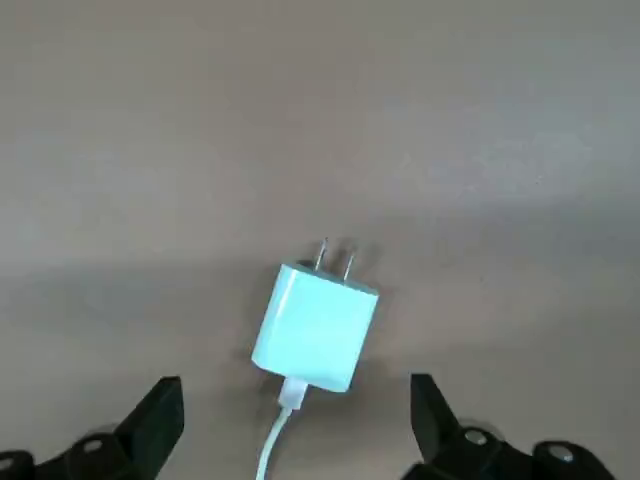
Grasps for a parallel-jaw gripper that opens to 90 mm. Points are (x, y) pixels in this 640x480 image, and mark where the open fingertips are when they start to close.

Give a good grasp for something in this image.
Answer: [[248, 295], [383, 339]]

